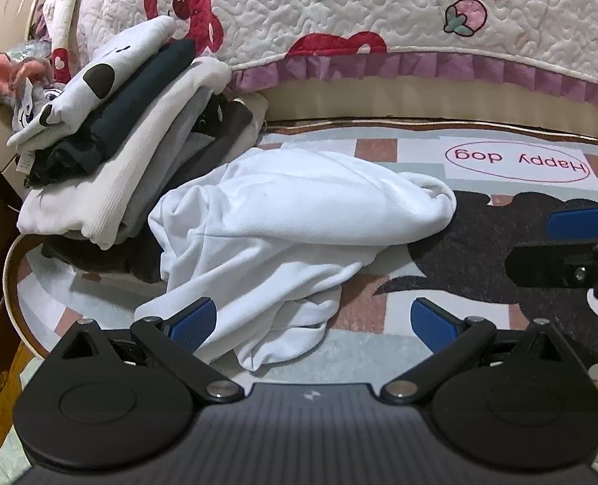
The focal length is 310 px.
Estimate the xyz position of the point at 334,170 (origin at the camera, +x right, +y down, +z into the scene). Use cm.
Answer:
(4.0, -8.0, 33.2)

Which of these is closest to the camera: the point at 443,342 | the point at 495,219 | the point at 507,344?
the point at 507,344

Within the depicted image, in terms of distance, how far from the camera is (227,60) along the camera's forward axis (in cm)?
47.1

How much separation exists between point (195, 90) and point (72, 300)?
0.417 meters

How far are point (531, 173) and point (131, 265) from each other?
0.574 m

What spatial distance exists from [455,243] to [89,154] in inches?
16.52

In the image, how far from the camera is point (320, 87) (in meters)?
0.518

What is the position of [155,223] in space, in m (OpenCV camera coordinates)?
(-0.141, -0.017, 0.277)

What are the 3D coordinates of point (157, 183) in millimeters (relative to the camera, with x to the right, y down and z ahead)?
(-171, -70, 336)

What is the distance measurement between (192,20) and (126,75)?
11.10 inches

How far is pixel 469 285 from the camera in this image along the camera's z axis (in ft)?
0.960

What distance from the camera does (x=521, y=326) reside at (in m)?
0.245

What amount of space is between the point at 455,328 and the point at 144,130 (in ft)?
1.142

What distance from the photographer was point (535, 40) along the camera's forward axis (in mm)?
294

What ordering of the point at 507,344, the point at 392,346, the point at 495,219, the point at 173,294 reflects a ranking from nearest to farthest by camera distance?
the point at 507,344 < the point at 173,294 < the point at 392,346 < the point at 495,219

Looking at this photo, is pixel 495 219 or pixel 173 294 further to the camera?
pixel 495 219

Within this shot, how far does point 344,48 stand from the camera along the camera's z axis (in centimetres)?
42.3

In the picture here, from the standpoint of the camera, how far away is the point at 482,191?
36.6 cm

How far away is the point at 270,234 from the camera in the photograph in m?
0.253

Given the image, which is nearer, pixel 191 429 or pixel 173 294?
pixel 191 429

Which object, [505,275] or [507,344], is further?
[505,275]

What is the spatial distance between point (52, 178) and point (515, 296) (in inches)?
22.25

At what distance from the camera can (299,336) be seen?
11.51 inches
